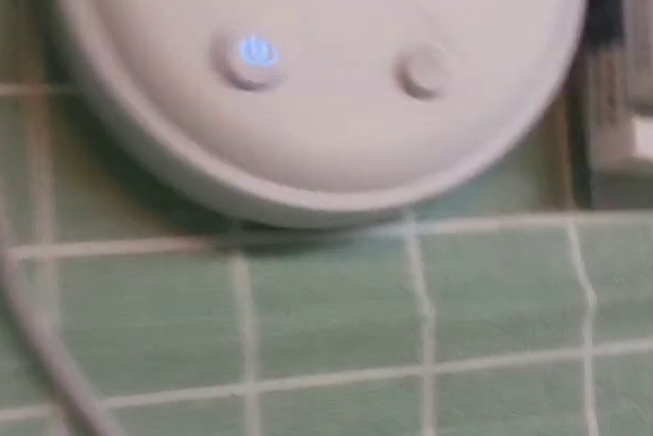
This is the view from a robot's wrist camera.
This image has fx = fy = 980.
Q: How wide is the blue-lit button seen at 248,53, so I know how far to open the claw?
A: around 0.6 in
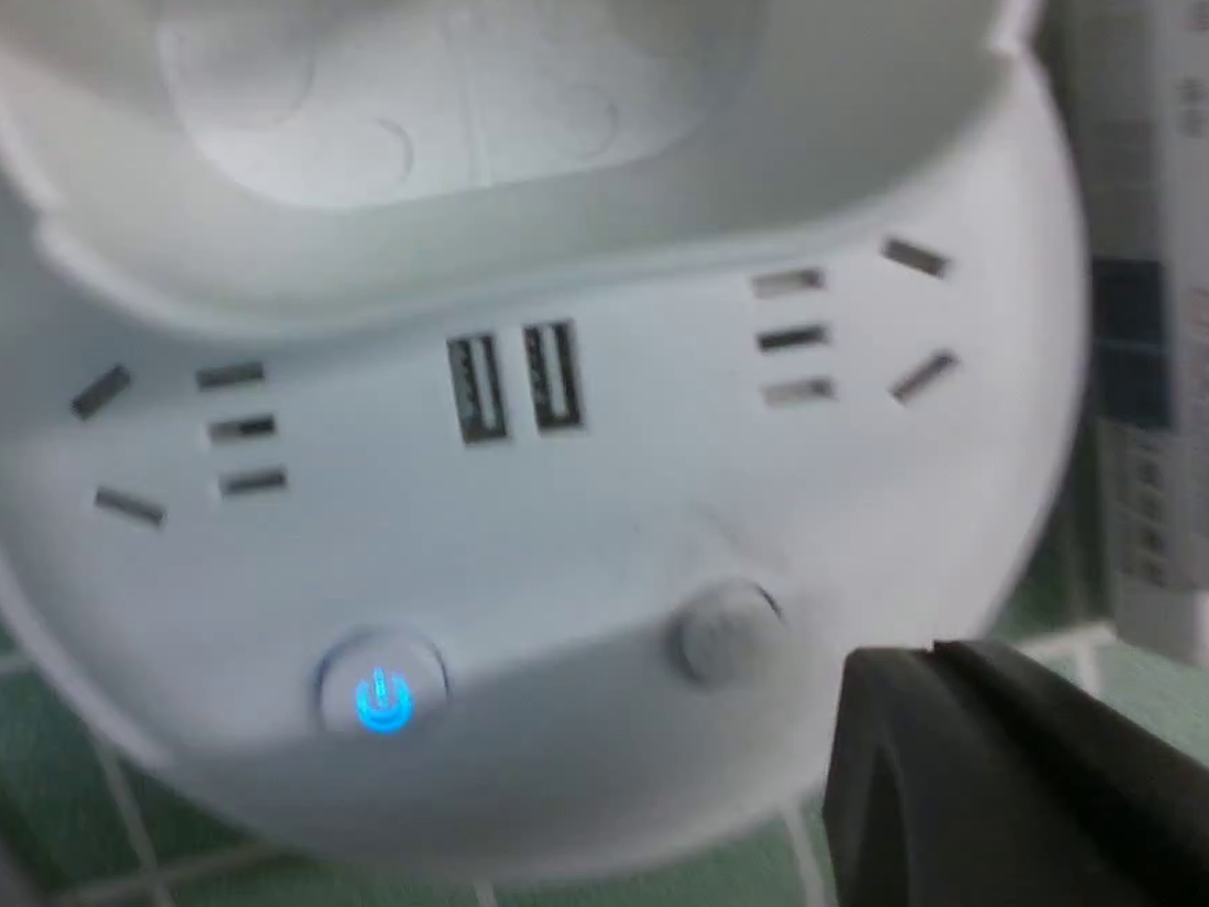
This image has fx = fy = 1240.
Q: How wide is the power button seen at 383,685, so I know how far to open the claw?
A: around 0.6 in
